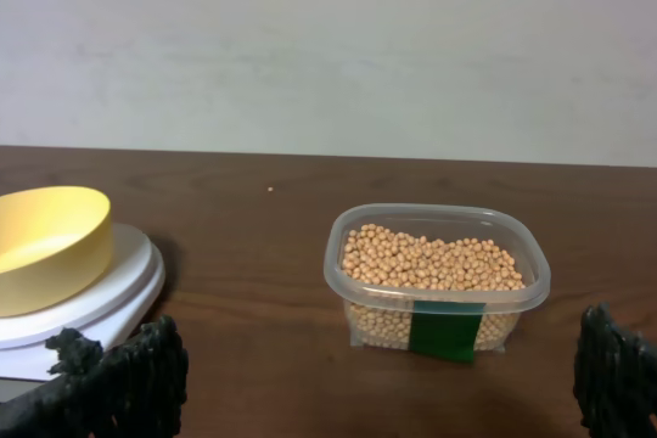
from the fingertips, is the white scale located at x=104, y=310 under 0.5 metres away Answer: yes
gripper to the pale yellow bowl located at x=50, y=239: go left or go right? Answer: left
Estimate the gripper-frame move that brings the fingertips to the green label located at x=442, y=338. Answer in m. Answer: 0.049 metres to the right, 0.124 metres down and 0.147 metres forward
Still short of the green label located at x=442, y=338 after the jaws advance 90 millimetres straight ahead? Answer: yes
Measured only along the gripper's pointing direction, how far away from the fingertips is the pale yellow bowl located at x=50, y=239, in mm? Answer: about 217 millimetres
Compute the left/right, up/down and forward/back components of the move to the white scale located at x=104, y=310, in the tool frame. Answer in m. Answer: 0.198 metres to the left, 0.111 metres down and 0.159 metres forward
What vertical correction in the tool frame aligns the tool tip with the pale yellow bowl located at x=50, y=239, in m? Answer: 0.082 metres down
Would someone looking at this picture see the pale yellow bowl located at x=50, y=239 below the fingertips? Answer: no
